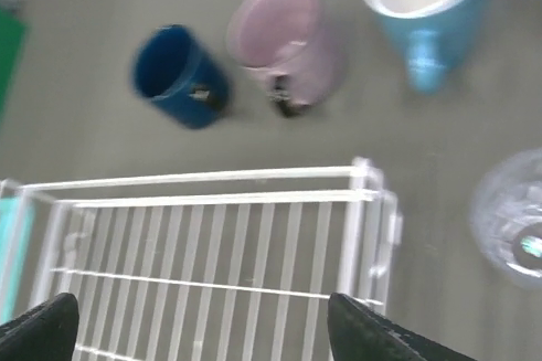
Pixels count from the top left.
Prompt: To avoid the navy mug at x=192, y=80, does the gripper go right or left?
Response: right

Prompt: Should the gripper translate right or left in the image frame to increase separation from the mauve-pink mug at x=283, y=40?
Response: left

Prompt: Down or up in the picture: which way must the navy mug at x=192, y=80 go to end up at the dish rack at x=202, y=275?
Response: down

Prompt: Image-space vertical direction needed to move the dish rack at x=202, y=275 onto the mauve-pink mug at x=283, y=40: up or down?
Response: up

